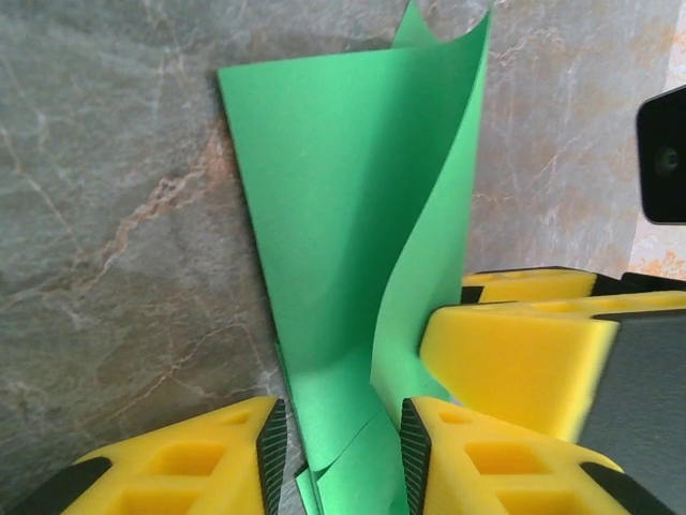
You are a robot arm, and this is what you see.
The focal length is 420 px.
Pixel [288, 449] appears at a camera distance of 10.6 centimetres.
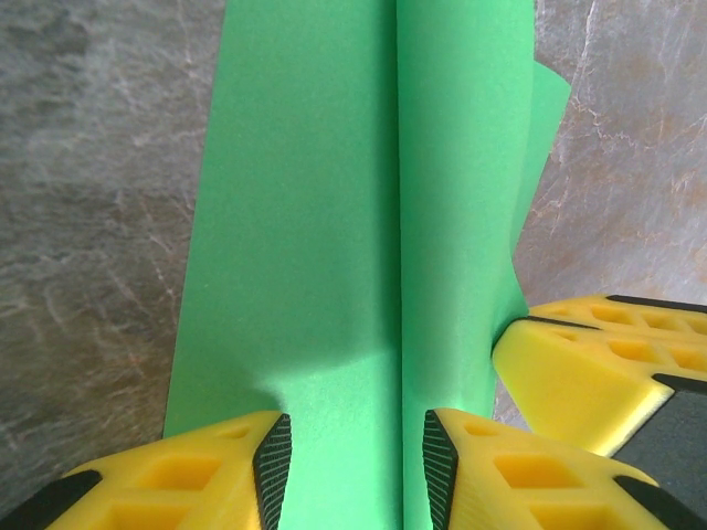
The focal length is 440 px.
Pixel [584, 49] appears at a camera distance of 11.3 centimetres.
